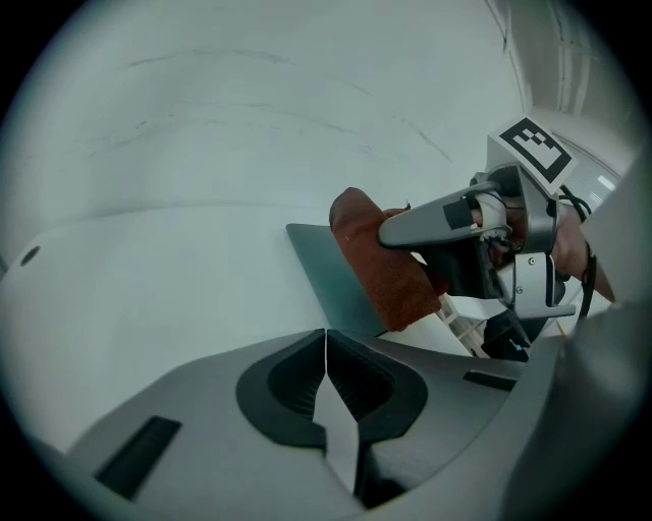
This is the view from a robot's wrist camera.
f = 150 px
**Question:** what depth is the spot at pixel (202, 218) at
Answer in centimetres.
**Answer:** 23.7 centimetres

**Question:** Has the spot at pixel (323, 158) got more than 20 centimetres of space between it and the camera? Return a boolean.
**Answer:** true

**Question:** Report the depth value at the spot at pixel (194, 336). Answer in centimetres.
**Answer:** 10.3 centimetres

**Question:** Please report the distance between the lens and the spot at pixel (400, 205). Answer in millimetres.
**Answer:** 522 millimetres

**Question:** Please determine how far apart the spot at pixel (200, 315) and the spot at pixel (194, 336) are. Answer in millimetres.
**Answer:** 21 millimetres

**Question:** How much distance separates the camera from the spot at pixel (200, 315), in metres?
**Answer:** 0.119 metres

